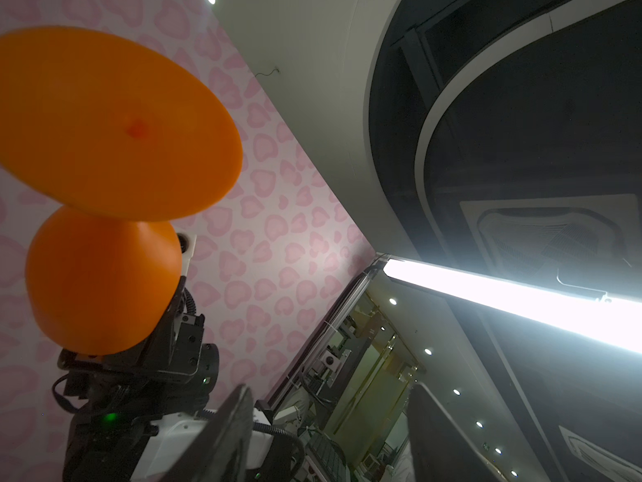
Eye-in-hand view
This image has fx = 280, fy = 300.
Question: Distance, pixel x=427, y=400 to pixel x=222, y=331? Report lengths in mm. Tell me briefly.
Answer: 714 mm

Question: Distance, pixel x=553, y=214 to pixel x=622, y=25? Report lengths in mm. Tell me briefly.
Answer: 893 mm

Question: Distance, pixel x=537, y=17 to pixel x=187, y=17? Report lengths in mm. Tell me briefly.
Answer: 1332 mm

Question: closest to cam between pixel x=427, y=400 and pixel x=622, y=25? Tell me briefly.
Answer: That would be pixel x=427, y=400.

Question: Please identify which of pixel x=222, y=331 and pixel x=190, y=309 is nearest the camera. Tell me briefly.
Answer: That's pixel x=190, y=309.

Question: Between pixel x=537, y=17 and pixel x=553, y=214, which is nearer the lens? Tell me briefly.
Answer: Pixel x=537, y=17 is closer.

